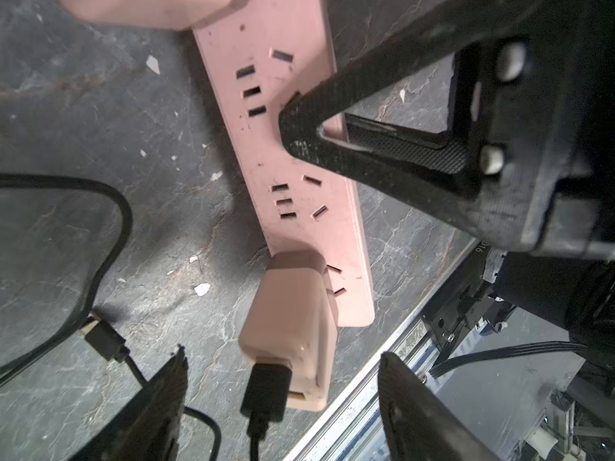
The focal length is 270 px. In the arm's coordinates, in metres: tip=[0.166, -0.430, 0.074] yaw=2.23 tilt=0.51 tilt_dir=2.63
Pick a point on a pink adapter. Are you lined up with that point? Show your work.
Pink adapter: pixel (291, 307)
Spot straight below the gripper: (282, 371)
Gap right in the picture: about 0.008 m
Gap up in the picture: about 0.018 m
Picture right, in the arm's axes = (cos(yaw), sin(yaw)) = (cos(2.23), sin(2.23)) = (-0.612, 0.790)
Picture up, in the arm's axes = (-sin(yaw), cos(yaw)) = (-0.790, -0.612)
Move = gap right * picture right + gap up * picture up = 0.008 * (-0.612, 0.790) + 0.018 * (-0.790, -0.612) = (-0.019, -0.005) m
Target = tip + move = (0.166, -0.430) + (-0.019, -0.005) = (0.147, -0.435) m
Distance to move = sqrt((-0.019)^2 + (-0.005)^2) = 0.01965 m
Lined up (within 0.02 m)? 0.01965 < 0.02, so yes
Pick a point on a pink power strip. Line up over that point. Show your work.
Pink power strip: pixel (258, 150)
Spot straight below the gripper: (282, 371)
Gap right in the picture: about 0.006 m (measured in the arm's xy plane; from this camera angle, the point appears left of the landing spot)
Gap up in the picture: about 0.071 m
Picture right, in the arm's axes = (cos(yaw), sin(yaw)) = (cos(2.23), sin(2.23)) = (-0.612, 0.790)
Picture up, in the arm's axes = (-sin(yaw), cos(yaw)) = (-0.790, -0.612)
Move = gap right * picture right + gap up * picture up = 0.006 * (-0.612, 0.790) + 0.071 * (-0.790, -0.612) = (-0.060, -0.039) m
Target = tip + move = (0.166, -0.430) + (-0.060, -0.039) = (0.106, -0.469) m
Distance to move = sqrt((-0.060)^2 + (-0.039)^2) = 0.072 m
Lined up to begin with (within 0.02 m)? 0.072 >= 0.02, so no
